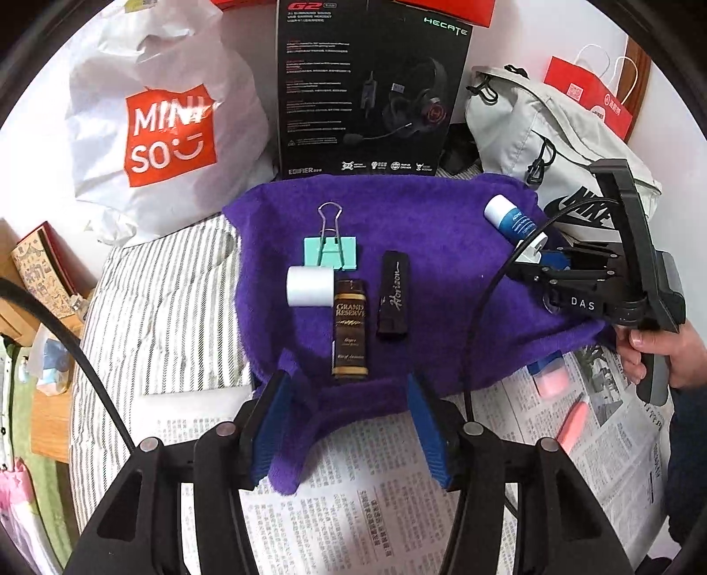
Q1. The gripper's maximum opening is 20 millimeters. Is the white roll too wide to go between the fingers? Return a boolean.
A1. true

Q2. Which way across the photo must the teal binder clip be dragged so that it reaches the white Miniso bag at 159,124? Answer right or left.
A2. left

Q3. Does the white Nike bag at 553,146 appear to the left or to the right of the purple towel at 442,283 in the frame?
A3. right

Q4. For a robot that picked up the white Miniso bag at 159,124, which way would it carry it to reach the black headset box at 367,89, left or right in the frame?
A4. right

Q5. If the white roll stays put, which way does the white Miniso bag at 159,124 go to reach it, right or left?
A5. right

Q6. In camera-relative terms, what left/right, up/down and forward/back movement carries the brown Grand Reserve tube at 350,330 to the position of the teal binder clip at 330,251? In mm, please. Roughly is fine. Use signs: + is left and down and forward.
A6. +15, -59, +33

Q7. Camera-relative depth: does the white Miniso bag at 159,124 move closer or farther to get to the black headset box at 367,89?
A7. farther

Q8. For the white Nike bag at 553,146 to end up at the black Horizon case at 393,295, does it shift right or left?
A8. left

